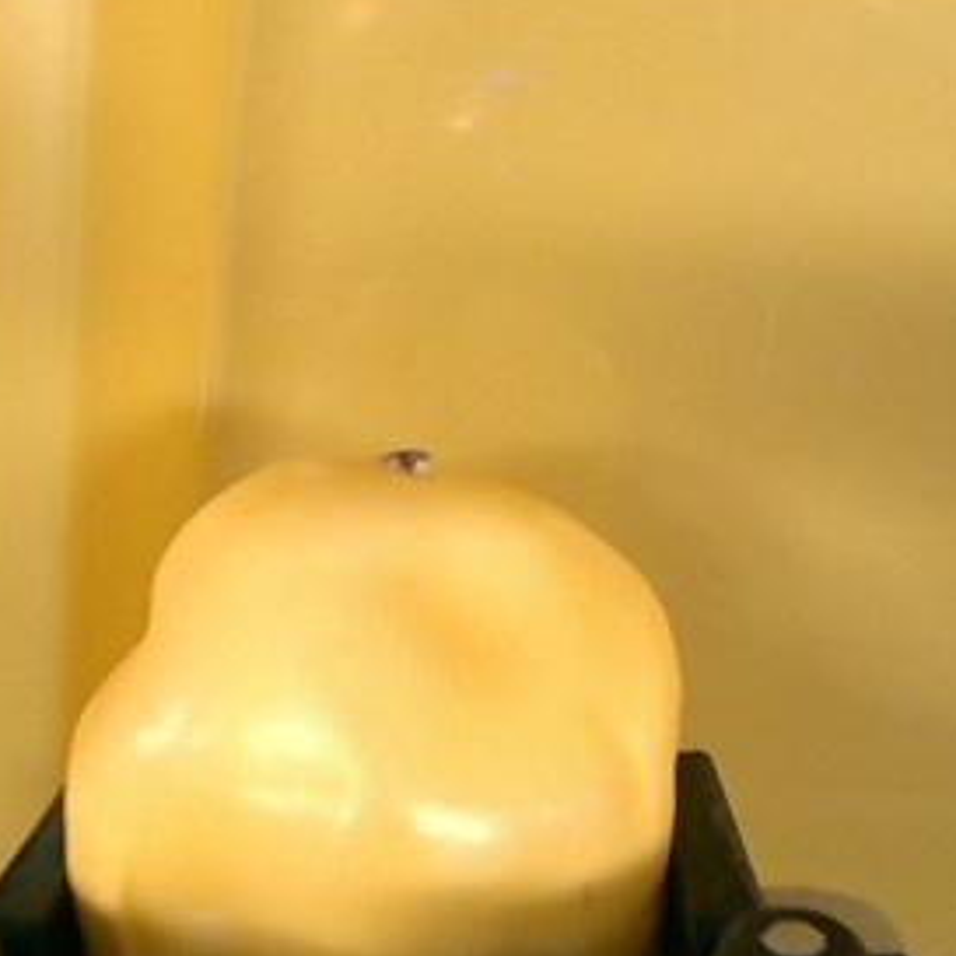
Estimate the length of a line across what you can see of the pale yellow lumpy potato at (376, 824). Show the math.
Real span ≈ 5.8 cm
Endpoints: (64, 824), (674, 824)
Span in the image = 674 - 64 = 610 px
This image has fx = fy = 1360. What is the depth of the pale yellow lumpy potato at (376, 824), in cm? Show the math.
Depth = focal length × real span / span in the image = 1360 × 5.8 / 610 = 12.9 cm
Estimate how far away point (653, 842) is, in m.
0.13
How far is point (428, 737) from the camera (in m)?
0.12
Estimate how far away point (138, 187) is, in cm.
16.0
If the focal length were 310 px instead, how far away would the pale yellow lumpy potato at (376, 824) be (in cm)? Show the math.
Depth = focal length × real span / span in the image = 310 × 5.8 / 610 = 2.9 cm
